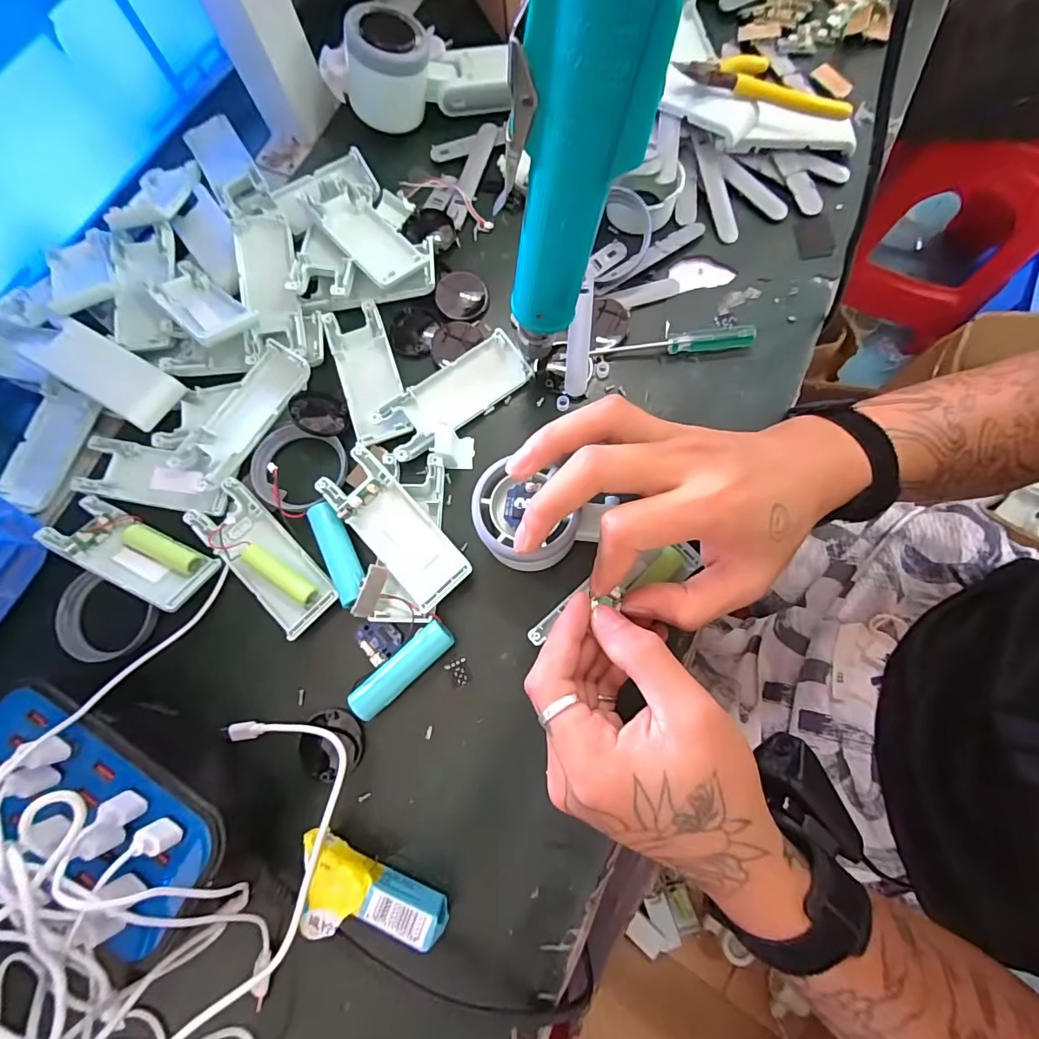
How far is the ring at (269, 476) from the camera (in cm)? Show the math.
Edges: (257, 497), (335, 436)
Real size ≈ 6.4 cm
Size in the image = sqrt((335 - 257)^2 + (497 - 436)^2) = 99 px
Focal length ≈ 490 px
Distance from the camera = focal length * real size / size in the image = 490 * 6.4 / 99 = 31.7 cm
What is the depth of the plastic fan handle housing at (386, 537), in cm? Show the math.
Edges: (320, 478), (433, 610)
Real size ≈ 10.6 cm
Size in the image = sqrt((433 - 320)^2 + (610 - 478)^2) = 174 px
Distance from the camera = focal length * real size / size in the image = 490 * 10.6 / 174 = 29.9 cm
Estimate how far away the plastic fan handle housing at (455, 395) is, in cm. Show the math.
Edges: (396, 455), (530, 366)
Real size ≈ 10.6 cm
Size in the image = sqrt((530 - 396)^2 + (455 - 366)^2) = 161 px
Distance from the camera = focal length * real size / size in the image = 490 * 10.6 / 161 = 32.3 cm
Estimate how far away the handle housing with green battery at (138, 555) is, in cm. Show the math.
Edges: (40, 527), (186, 602)
Real size ≈ 10.1 cm
Size in the image = sqrt((186 - 40)^2 + (602 - 527)^2) = 164 px
Distance from the camera = focal length * real size / size in the image = 490 * 10.1 / 164 = 30.2 cm
